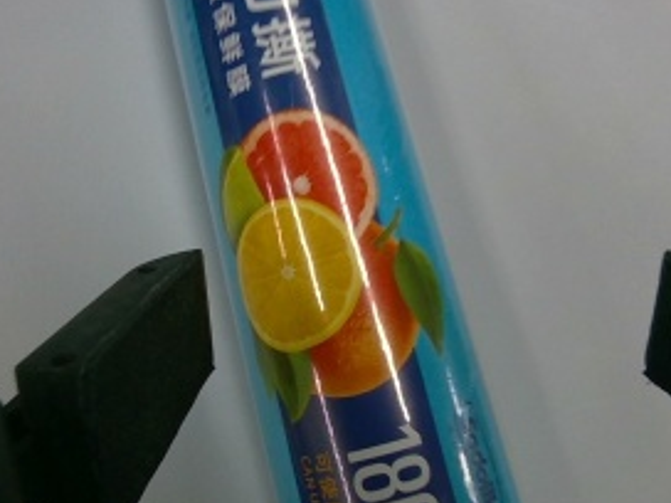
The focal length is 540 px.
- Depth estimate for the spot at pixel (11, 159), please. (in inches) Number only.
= 6.9
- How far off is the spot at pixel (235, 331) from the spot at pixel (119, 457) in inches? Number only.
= 3.8
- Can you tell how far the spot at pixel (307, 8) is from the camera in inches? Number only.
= 5.1
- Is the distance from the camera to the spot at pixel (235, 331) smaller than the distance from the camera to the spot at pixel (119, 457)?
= No
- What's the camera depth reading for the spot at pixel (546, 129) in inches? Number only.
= 7.6
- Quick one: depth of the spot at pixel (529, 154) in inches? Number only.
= 7.5
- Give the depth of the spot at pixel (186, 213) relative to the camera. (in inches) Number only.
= 6.9
